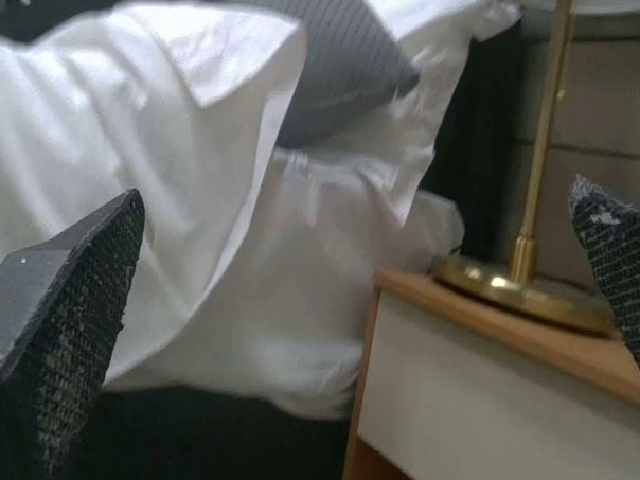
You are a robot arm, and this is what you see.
Report the depth value at the surface at (460, 459). Report lengths in inches. Answer: 22.2
Report the depth value at the surface at (314, 183). Report lengths in inches. Answer: 24.5
Report the depth value at the surface at (458, 334). Report lengths in inches. Answer: 22.4
Report the depth value at the surface at (95, 59). Report lengths in inches. Answer: 16.2
Report the depth value at the surface at (90, 188). Report lengths in inches. Answer: 15.7
Report the depth value at the surface at (86, 135). Report lengths in inches. Answer: 15.7
